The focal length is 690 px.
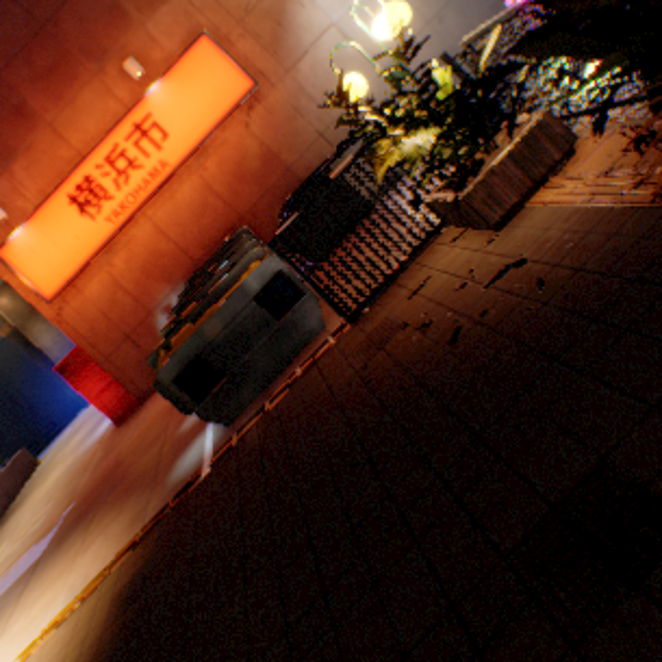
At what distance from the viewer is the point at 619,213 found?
455 centimetres

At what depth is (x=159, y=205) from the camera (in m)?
15.1

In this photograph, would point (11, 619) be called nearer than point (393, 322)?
No

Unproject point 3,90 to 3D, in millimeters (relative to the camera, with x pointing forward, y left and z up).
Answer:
(14095, 7205, 5300)

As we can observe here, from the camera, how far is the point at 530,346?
13.7 feet

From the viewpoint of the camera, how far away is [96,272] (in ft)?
49.7

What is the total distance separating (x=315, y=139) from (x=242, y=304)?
8.47 m

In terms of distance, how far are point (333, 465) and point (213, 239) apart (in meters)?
11.1

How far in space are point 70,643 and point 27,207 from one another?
10.7 m

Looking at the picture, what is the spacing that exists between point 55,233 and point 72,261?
0.73 metres

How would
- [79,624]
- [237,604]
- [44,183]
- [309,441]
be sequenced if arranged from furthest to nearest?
[44,183] → [79,624] → [309,441] → [237,604]

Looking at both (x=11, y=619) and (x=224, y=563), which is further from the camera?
(x=11, y=619)

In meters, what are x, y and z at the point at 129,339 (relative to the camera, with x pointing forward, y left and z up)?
(15.55, 4.65, -0.16)

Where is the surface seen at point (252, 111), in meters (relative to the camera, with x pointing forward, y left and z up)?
(15.03, 1.77, 4.94)

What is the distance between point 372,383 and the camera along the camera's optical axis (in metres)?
5.68

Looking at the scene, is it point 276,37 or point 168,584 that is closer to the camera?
point 168,584

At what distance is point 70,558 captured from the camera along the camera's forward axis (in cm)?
950

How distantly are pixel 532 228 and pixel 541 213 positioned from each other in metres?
0.19

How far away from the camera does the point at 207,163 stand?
49.5 feet

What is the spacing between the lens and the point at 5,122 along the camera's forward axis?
14.2m

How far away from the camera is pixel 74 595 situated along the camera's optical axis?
7.89m

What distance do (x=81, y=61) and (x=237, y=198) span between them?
4.57 meters

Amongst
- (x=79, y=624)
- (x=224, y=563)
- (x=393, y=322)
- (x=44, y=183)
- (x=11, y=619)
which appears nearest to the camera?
(x=224, y=563)
